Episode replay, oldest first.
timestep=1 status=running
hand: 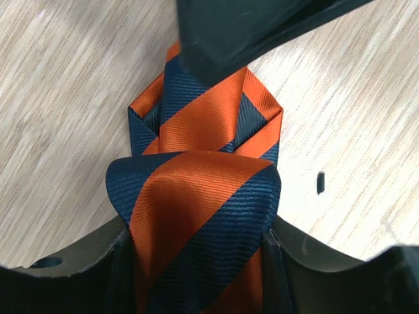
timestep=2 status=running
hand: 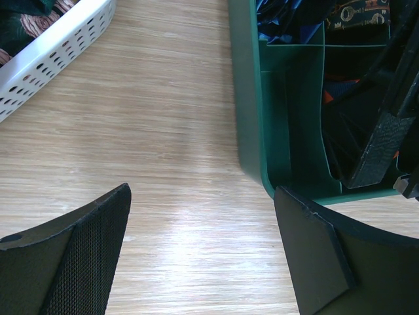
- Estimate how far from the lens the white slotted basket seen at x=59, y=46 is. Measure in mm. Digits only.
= 148
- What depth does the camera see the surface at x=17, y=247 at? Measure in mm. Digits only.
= 61
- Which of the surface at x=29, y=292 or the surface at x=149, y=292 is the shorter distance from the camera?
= surface at x=29, y=292
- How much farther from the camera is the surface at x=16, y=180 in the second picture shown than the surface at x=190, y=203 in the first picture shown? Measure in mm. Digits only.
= 120
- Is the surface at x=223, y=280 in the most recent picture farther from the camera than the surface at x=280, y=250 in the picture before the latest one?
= yes
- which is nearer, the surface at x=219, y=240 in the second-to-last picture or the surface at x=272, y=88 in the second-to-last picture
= surface at x=219, y=240 in the second-to-last picture
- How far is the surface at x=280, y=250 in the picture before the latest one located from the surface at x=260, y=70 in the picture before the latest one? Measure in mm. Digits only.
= 92
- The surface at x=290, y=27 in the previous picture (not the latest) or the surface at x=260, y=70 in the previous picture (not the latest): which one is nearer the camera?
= surface at x=290, y=27 in the previous picture (not the latest)
